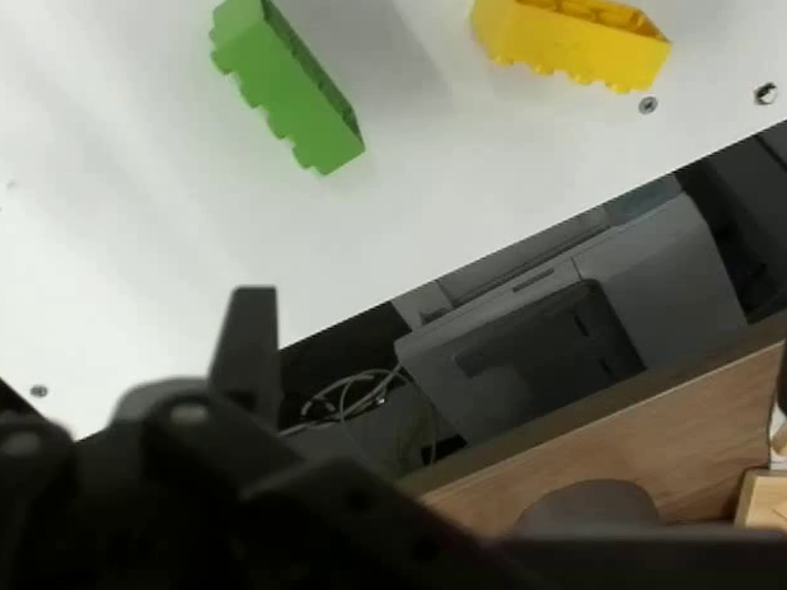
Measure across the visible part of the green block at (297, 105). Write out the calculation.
Physical span ≈ 6.9 cm
Edges: (222, 3), (341, 166)
Apparent span = sqrt((341 - 222)^2 + (166 - 3)^2) = 202 px
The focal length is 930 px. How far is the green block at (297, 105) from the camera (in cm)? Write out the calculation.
Depth = focal length * physical span / apparent span = 930 * 6.9 / 202 = 31.8 cm
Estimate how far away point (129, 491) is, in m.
0.111
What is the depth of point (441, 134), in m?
0.374
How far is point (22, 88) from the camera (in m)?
0.334
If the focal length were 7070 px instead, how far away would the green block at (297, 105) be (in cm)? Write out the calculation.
Depth = focal length * physical span / apparent span = 7070 * 6.9 / 202 = 241.5 cm
